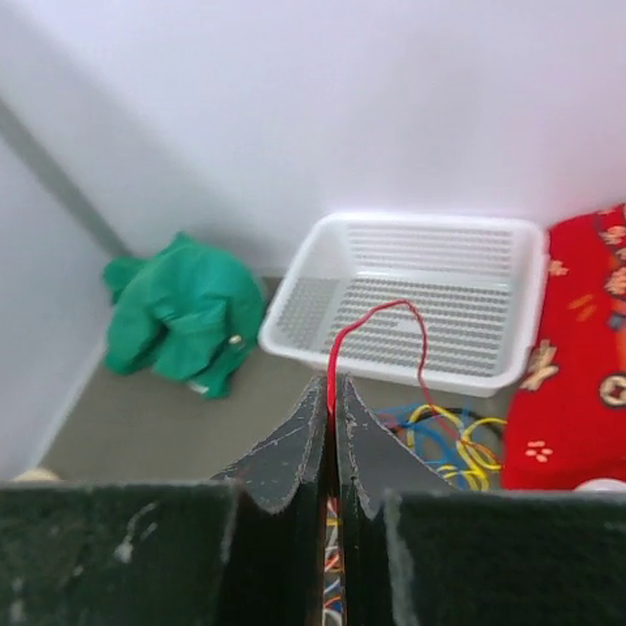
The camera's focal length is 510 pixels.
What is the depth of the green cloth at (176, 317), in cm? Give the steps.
Actual size ≈ 21.5 cm
Opposite edges: (161, 375), (198, 241)
Apparent size = √((198 - 161)² + (375 - 241)²) = 139 px
Distance = focal length × actual size / apparent size = 510 × 21.5 / 139 = 78.9 cm
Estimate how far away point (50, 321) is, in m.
0.89
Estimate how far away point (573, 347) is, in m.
0.55
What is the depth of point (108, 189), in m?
0.90
